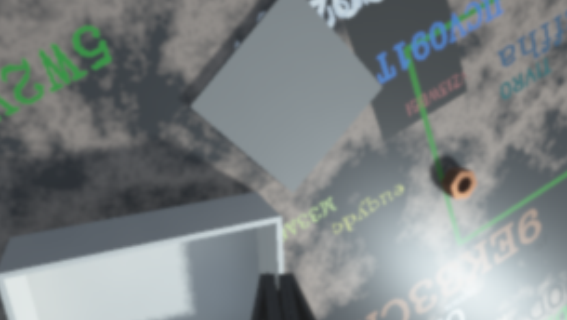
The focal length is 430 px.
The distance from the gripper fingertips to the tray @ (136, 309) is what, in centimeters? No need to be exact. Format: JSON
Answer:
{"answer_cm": 15}
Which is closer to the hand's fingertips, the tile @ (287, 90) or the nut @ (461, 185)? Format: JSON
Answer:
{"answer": "tile"}
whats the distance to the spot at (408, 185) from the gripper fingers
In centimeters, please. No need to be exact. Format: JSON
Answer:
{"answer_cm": 19}
